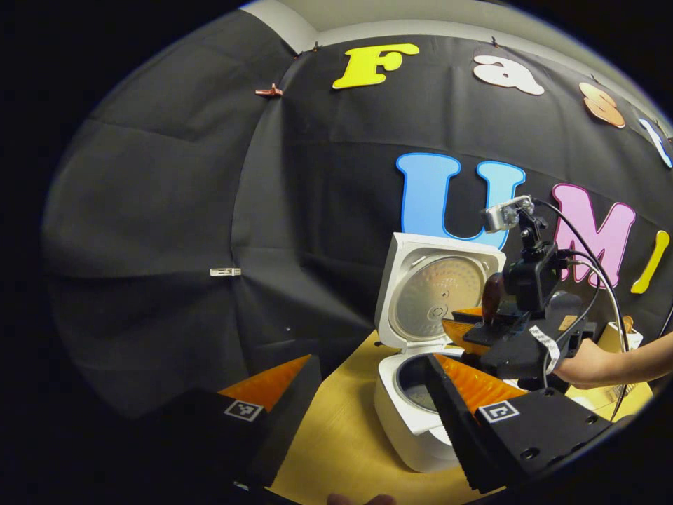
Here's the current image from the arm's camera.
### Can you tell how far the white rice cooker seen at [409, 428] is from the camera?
0.195 meters

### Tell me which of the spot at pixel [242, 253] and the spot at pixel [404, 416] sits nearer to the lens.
the spot at pixel [404, 416]

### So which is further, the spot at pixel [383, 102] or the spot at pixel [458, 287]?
the spot at pixel [383, 102]

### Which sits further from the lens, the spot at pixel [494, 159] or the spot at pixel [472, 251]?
the spot at pixel [494, 159]

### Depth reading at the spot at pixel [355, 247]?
0.659 meters

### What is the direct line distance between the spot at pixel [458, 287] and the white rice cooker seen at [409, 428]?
0.292 meters

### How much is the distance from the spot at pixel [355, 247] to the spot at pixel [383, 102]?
0.514 meters

